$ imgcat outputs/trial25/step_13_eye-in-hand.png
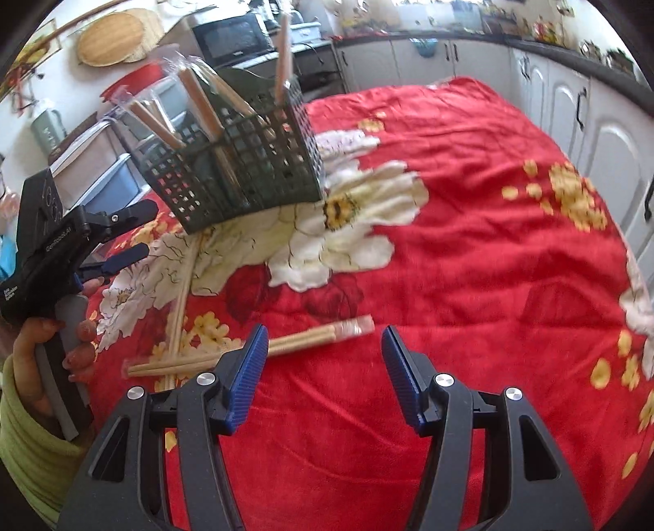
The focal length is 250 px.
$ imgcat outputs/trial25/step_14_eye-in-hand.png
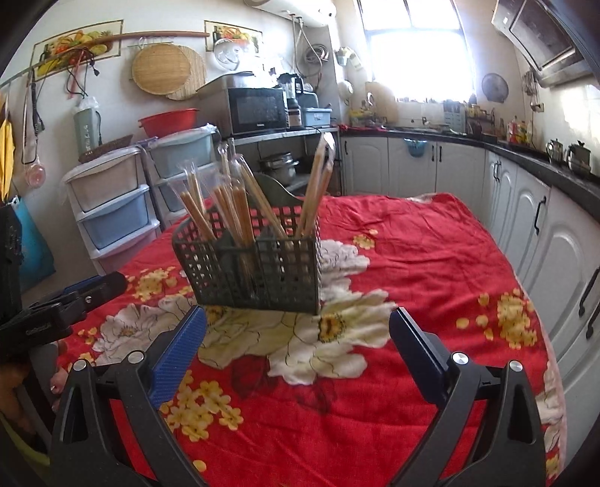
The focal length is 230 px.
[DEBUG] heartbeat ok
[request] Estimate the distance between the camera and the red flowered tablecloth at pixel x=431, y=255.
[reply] 328 millimetres.
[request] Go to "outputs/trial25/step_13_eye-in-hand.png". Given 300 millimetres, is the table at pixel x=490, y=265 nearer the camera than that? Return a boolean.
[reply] True
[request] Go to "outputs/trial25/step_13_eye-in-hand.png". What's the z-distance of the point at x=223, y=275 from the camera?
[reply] 209 millimetres.
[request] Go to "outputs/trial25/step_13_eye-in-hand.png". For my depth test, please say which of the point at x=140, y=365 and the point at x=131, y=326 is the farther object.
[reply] The point at x=131, y=326.
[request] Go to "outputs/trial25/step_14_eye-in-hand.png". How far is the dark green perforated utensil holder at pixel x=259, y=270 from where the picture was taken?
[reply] 254 millimetres.
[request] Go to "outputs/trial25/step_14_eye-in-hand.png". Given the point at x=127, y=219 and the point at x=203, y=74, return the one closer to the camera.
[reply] The point at x=127, y=219.
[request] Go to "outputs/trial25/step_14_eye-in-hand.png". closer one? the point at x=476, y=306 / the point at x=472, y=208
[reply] The point at x=476, y=306.
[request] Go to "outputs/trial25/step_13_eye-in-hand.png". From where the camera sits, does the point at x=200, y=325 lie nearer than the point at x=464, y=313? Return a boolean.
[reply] False
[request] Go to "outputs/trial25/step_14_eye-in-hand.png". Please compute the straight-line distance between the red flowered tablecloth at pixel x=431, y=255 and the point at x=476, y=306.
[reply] 127 millimetres.
